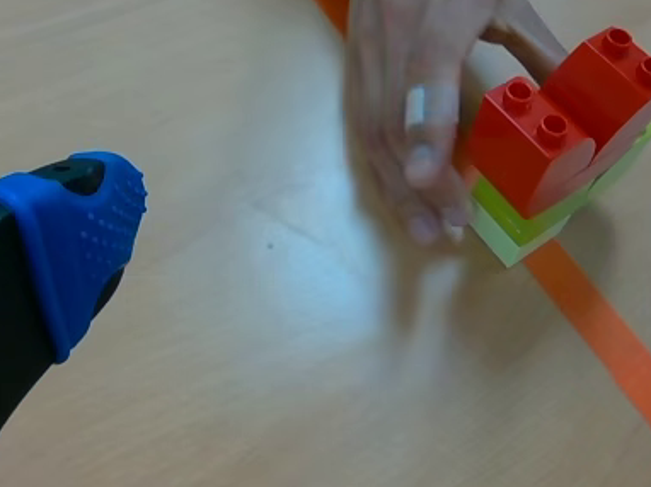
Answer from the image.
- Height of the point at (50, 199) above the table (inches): 7.2
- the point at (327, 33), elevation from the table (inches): 0.0
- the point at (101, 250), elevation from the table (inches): 6.6
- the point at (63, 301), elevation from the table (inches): 6.7
